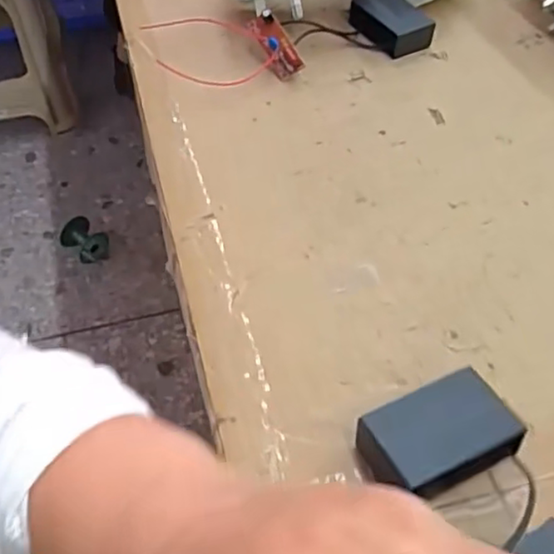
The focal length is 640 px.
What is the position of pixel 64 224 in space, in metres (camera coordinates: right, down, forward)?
(-0.429, -0.107, 1.256)

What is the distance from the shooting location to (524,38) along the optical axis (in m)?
0.40

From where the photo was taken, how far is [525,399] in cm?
25.3

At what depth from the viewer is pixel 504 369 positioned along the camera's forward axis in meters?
0.26

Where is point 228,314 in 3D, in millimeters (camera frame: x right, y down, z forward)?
(-20, 15, 267)

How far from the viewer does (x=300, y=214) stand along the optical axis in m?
0.30

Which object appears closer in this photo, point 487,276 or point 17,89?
point 487,276

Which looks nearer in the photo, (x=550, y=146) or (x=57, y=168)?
(x=550, y=146)

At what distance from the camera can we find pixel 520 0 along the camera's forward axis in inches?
16.81

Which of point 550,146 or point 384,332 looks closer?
point 384,332

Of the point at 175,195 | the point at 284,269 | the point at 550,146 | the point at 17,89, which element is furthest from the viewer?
the point at 17,89

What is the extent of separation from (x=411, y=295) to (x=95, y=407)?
0.14 m

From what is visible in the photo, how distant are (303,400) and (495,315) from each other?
0.09 m

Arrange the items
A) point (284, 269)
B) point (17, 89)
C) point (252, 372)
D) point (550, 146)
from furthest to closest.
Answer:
1. point (17, 89)
2. point (550, 146)
3. point (284, 269)
4. point (252, 372)

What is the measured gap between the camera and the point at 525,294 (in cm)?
28.0

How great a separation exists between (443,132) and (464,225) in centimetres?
6.6

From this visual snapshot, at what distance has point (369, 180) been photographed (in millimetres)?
320

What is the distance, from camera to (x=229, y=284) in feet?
0.90

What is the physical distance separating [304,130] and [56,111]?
48.06 inches

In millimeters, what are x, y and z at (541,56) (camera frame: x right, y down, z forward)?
(162, -135, 392)

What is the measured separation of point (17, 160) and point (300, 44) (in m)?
1.27

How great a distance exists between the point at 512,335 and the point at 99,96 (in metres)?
1.53

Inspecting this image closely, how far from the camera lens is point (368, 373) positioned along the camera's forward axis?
0.26 metres
